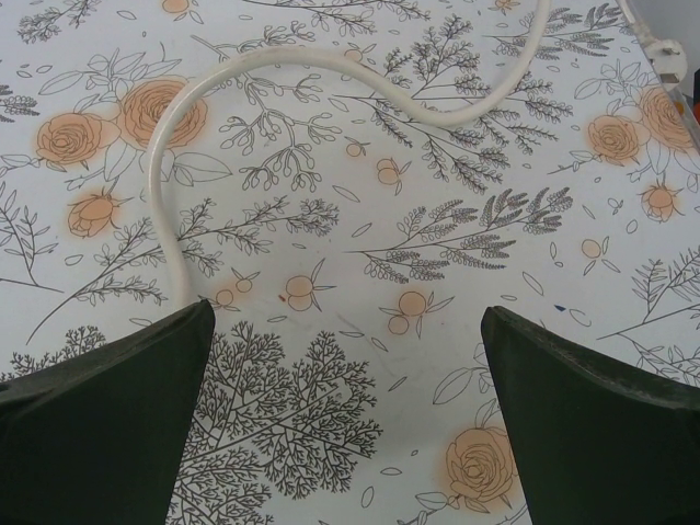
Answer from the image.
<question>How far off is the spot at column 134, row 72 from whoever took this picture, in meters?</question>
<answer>0.203 m</answer>
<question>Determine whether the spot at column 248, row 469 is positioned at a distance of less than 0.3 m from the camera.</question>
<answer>yes</answer>
